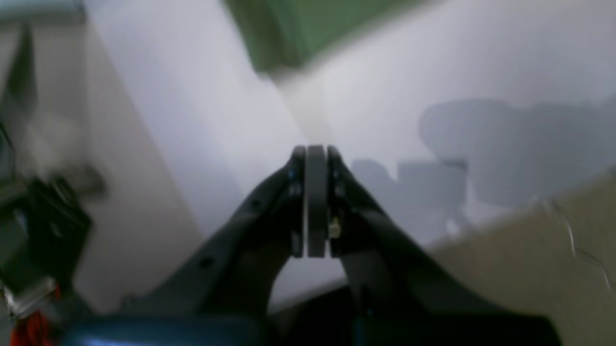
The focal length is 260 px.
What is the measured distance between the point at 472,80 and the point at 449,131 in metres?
0.03

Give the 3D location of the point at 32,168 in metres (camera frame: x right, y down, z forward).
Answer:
(-0.586, -0.015, 0.534)

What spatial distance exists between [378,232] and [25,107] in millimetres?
655

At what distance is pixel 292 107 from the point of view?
0.647 ft

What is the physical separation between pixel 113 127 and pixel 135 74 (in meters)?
0.10

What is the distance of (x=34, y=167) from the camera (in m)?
0.53

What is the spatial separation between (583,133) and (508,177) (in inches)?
1.52

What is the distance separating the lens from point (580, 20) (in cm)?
11.2

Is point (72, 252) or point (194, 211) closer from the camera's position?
point (194, 211)

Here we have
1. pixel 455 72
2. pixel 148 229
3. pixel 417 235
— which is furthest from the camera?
pixel 148 229

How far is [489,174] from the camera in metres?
0.16

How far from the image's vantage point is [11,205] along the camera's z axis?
523 mm

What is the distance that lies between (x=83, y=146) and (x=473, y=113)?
50.1 centimetres

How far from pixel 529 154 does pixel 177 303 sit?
176 millimetres

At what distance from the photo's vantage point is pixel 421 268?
0.06 m

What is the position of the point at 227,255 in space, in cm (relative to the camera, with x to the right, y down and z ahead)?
(-2.1, 1.9, 6.4)

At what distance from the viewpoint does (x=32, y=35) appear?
1.092 ft

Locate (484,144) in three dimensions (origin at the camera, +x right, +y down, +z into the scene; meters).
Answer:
(0.099, -0.018, 0.150)

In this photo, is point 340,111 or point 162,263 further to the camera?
point 162,263

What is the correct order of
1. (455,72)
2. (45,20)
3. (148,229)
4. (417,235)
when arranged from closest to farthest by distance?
(455,72) < (417,235) < (45,20) < (148,229)

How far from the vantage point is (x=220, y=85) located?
8.63 inches

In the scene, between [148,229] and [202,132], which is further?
[148,229]

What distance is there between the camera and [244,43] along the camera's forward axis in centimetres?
19.4
